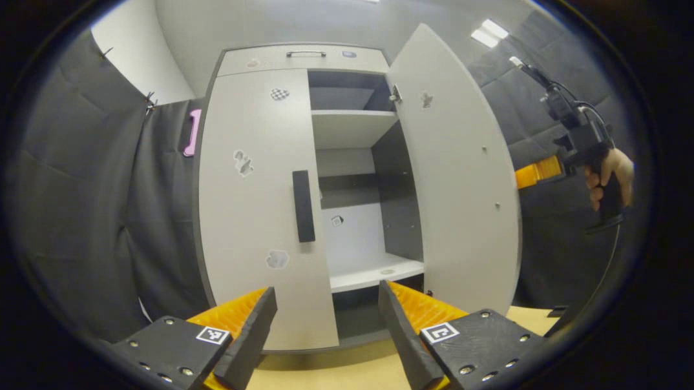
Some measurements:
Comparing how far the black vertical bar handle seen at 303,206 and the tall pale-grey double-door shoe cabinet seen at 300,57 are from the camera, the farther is the tall pale-grey double-door shoe cabinet.
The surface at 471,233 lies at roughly thirty-two centimetres from the camera.
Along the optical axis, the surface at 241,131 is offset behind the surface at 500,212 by thirteen centimetres.
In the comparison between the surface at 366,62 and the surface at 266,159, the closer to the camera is the surface at 266,159.
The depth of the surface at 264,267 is thirty-six centimetres.
